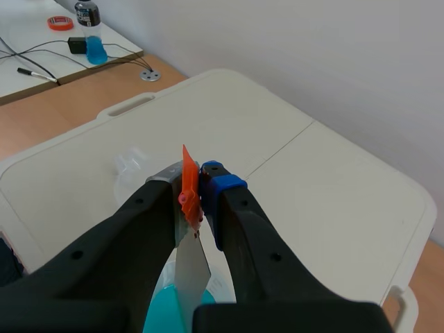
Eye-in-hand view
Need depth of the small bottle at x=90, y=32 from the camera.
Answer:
89.2 centimeters
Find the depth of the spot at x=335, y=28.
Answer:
57.6 centimeters
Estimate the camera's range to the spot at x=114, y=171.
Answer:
42.3 centimeters
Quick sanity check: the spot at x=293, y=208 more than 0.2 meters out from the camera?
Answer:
yes
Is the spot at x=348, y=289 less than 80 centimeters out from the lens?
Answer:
yes
